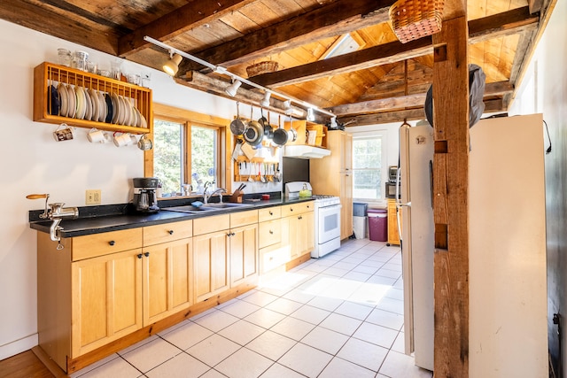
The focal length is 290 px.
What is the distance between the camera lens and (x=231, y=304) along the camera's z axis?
2895 millimetres

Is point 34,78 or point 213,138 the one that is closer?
point 34,78

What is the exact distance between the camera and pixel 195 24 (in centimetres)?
212

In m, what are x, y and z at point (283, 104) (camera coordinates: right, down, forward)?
(-0.01, -1.25, 4.34)

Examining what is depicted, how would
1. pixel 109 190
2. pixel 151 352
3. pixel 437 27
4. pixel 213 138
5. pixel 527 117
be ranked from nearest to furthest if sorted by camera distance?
pixel 437 27 → pixel 527 117 → pixel 151 352 → pixel 109 190 → pixel 213 138

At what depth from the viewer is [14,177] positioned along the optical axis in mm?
2023

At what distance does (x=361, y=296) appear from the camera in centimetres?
306

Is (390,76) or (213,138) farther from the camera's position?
(390,76)

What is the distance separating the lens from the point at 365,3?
2051 mm

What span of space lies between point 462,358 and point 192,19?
2.68 m

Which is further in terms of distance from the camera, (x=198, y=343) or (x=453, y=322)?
(x=198, y=343)

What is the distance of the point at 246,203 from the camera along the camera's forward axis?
3686 millimetres

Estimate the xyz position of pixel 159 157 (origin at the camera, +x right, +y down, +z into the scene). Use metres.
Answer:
(-1.28, -0.33, 3.04)

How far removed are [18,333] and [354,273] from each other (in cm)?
323

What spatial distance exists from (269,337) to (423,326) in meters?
1.11

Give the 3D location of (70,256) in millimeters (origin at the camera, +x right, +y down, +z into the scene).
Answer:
(-1285, 406, 1773)

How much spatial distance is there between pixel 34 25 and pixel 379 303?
364 cm

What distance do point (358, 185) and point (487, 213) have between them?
4.42 meters

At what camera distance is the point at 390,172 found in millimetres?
5504

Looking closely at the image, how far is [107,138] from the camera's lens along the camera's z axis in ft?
8.14

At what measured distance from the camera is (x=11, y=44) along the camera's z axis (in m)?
2.01

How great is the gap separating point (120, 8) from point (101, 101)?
72 cm

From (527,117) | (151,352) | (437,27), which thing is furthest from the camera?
(151,352)
